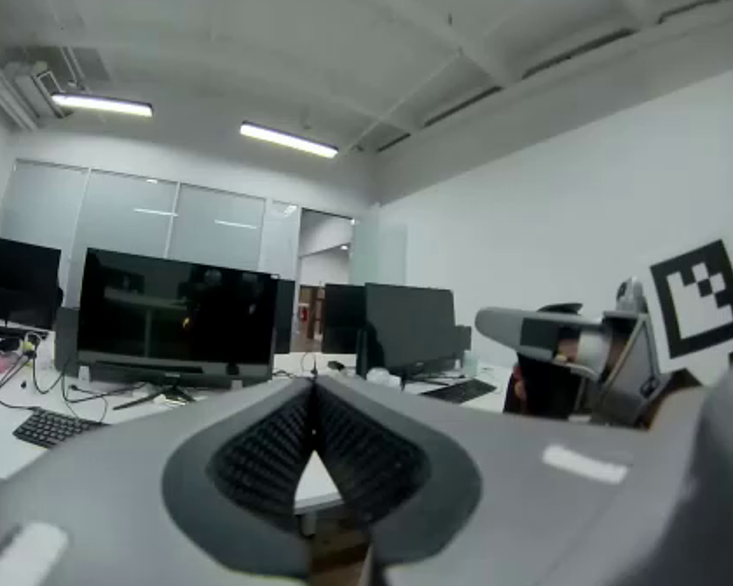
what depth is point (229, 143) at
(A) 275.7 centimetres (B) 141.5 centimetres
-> A
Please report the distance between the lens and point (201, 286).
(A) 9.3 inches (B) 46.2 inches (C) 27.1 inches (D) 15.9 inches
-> C
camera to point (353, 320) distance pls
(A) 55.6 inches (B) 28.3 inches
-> A
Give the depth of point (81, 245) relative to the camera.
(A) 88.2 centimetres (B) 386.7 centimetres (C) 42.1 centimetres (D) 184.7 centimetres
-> D
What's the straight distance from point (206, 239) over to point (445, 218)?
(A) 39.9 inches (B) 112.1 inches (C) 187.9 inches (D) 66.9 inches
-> B
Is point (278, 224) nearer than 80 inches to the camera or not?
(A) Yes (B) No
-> B
